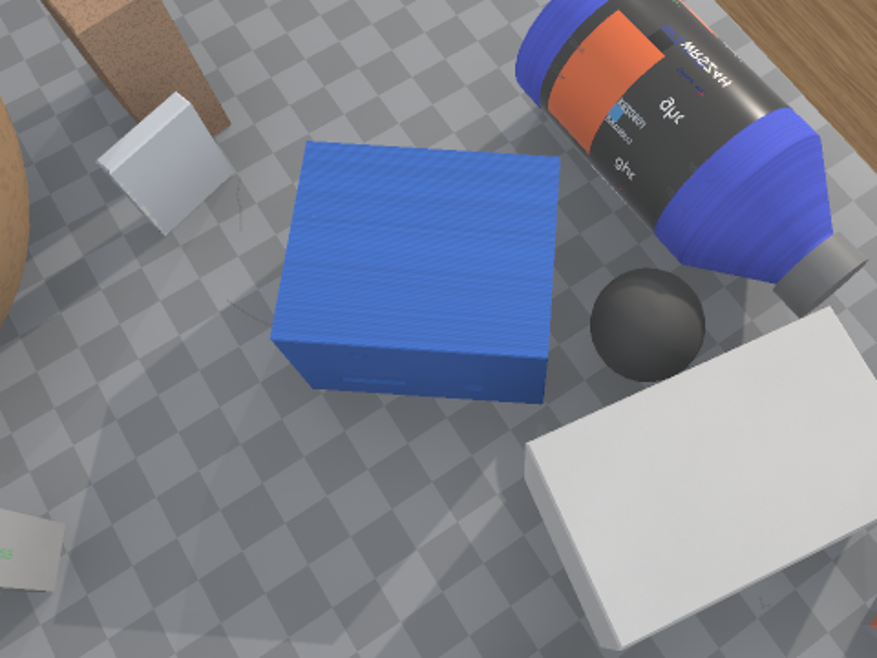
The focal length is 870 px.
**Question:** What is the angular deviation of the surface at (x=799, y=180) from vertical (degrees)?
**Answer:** 53

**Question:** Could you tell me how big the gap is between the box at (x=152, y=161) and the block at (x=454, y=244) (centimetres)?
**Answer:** 4.7

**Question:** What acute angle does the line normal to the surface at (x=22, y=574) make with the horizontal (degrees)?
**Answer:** 0

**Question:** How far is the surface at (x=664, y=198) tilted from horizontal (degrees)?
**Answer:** 66

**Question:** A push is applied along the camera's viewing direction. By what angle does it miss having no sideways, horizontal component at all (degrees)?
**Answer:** 20

